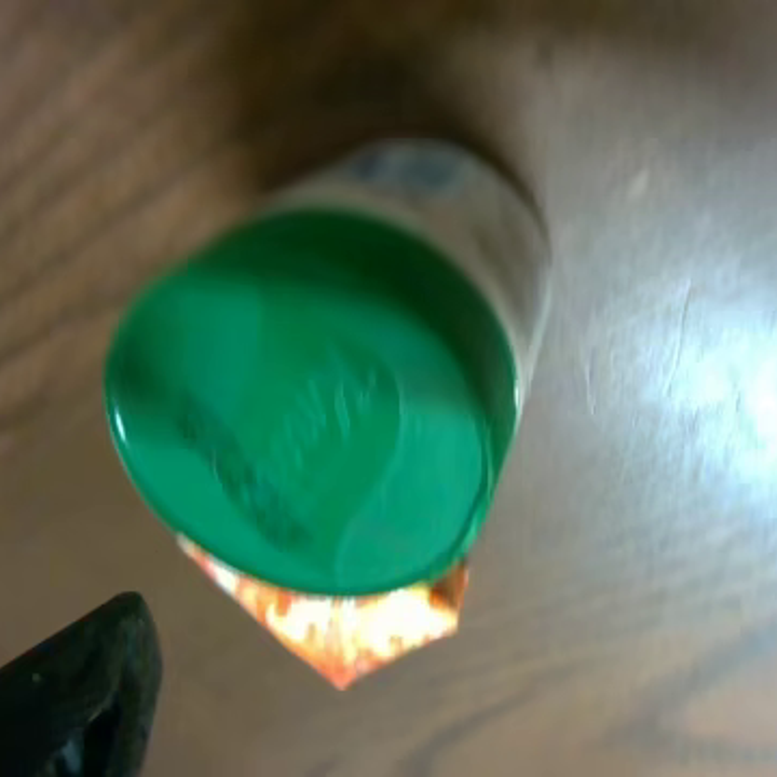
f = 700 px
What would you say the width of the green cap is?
62 millimeters.
